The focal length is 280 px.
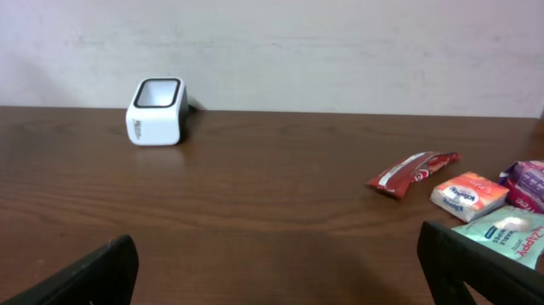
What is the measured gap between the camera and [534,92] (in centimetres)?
56.0

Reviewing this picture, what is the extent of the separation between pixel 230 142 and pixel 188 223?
0.200 metres

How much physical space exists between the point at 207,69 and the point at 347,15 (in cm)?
29.0

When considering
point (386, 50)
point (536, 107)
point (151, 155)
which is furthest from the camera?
point (536, 107)

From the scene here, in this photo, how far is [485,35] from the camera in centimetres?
51.3

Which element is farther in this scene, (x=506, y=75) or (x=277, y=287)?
(x=506, y=75)

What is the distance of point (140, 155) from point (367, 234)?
1.207 ft

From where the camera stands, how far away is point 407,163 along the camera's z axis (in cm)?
39.4

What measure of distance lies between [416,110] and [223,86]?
0.413 m

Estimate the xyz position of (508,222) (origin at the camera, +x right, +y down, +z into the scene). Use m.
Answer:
(0.244, 0.073, 0.288)

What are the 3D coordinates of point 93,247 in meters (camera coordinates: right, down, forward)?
(-0.194, 0.104, 0.299)

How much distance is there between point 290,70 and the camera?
564mm

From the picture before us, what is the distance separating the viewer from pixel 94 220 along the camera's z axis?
1.095ft

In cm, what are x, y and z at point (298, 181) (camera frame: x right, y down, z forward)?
(3.8, 4.2, 40.5)

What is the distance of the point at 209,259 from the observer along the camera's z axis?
0.952 ft

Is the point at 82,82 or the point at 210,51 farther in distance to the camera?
the point at 82,82

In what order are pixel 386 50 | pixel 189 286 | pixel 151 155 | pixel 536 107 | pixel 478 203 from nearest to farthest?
pixel 189 286, pixel 478 203, pixel 151 155, pixel 386 50, pixel 536 107

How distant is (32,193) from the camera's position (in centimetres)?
37.5

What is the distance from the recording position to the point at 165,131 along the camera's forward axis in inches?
18.33

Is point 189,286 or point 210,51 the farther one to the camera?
point 210,51

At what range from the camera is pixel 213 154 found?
0.466 meters

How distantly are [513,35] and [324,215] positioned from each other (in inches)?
19.93

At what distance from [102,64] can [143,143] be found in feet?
0.784
